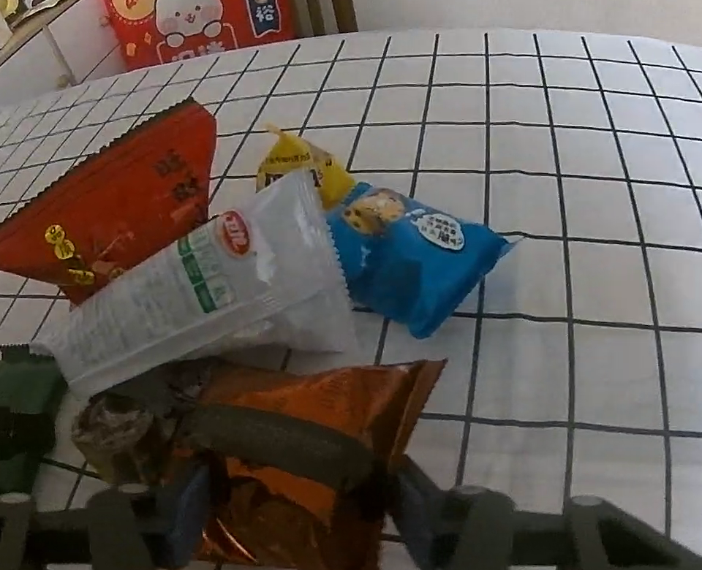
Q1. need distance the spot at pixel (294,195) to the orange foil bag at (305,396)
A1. 8.2 cm

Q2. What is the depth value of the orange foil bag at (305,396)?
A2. 14.0 cm

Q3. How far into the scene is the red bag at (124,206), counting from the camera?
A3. 19.9 cm

